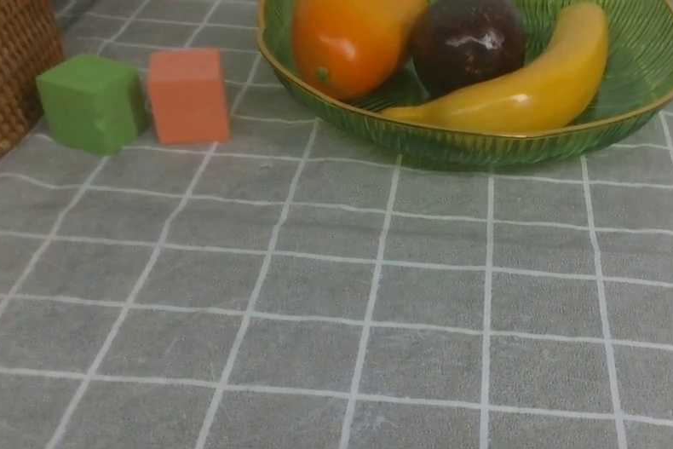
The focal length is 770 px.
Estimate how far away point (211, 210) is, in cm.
36.4
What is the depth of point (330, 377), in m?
0.290
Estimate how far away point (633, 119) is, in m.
0.391
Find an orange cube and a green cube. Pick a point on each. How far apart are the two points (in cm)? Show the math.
Orange cube: at (185, 82), depth ≈ 38.0 cm
Green cube: at (90, 88), depth ≈ 37.5 cm
Gap in the image plane ≈ 4.4 cm
Depth gap = 38.0 - 37.5 = 0.5 cm
Total distance = √(gap in the image plane² + depth gap²) = √(4.4² + 0.5²) = 4.4 cm
